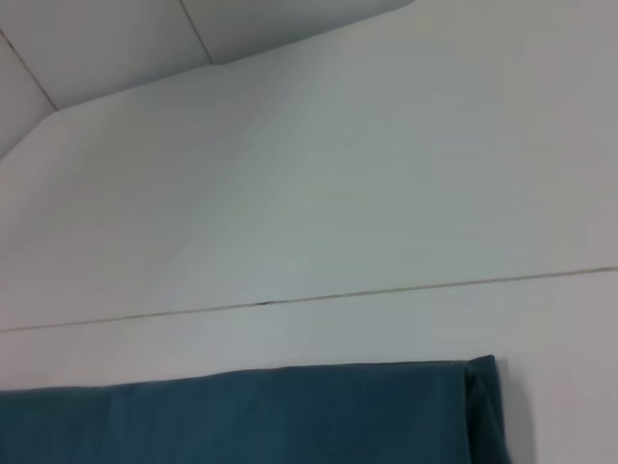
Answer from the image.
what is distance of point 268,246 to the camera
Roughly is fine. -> 21 inches
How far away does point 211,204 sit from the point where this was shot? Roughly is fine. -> 26 inches
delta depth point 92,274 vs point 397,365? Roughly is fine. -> 11 inches
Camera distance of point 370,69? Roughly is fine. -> 30 inches
